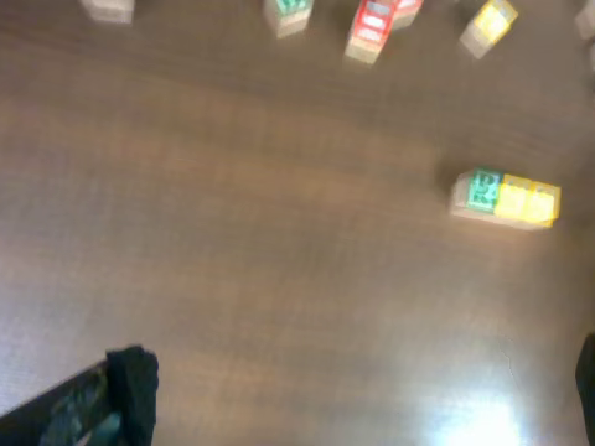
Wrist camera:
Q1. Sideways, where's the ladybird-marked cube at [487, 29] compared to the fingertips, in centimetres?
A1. right: 12.9 centimetres

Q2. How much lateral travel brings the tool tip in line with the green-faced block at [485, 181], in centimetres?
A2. right: 11.8 centimetres

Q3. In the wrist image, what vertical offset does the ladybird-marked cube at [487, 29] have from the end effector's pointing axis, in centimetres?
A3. up: 7.2 centimetres

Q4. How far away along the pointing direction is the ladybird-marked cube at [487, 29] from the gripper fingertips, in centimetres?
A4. 36.3 centimetres

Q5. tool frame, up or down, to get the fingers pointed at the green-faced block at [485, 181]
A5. down

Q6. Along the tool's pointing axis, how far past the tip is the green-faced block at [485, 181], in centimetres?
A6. 27.5 centimetres

